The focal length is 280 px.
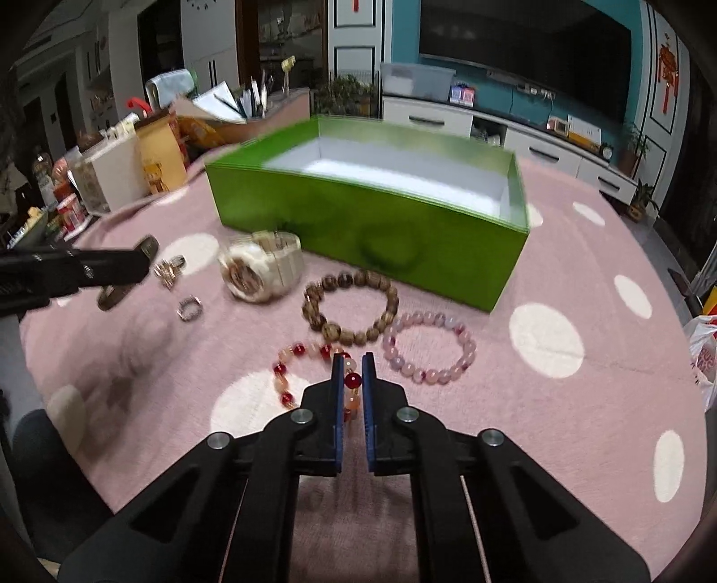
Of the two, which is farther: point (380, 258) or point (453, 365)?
point (380, 258)

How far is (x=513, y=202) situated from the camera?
0.206 meters

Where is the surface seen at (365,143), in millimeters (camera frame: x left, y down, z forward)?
(-15, -203, 341)

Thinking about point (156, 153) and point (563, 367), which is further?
point (156, 153)

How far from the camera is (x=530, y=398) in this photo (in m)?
0.140

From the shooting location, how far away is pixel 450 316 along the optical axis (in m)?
0.186

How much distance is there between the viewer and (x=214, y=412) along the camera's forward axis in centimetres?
13.6

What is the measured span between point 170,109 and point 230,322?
46.8cm

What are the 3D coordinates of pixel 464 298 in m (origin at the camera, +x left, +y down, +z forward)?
(-0.079, 0.006, 0.190)

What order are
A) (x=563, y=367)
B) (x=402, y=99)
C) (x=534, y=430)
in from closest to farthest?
(x=534, y=430) → (x=563, y=367) → (x=402, y=99)

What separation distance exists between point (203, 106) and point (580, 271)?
1.962 ft

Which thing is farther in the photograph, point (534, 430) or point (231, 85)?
point (231, 85)

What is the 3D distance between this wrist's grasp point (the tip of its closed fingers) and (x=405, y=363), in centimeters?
4.1

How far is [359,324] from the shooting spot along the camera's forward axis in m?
0.183

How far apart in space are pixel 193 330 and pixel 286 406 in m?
0.093

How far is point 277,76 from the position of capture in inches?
95.35

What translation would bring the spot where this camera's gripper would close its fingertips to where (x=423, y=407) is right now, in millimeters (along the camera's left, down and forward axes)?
(-38, 29, 13)

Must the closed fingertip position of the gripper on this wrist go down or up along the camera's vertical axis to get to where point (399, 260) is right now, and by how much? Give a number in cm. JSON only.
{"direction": "up", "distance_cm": 5.8}

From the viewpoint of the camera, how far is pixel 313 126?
341 mm

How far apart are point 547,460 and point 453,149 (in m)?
0.331

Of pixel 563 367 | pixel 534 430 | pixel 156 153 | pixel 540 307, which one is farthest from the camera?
pixel 156 153

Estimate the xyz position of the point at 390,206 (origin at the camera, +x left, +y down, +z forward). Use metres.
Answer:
(-0.023, -0.053, 0.167)

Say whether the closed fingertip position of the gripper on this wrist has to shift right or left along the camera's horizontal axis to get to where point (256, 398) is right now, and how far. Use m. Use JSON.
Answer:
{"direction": "left", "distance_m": 0.058}

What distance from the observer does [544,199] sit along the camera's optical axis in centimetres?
33.9

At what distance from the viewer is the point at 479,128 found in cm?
149.6

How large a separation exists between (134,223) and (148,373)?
27.2cm

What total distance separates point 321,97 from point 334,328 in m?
2.072
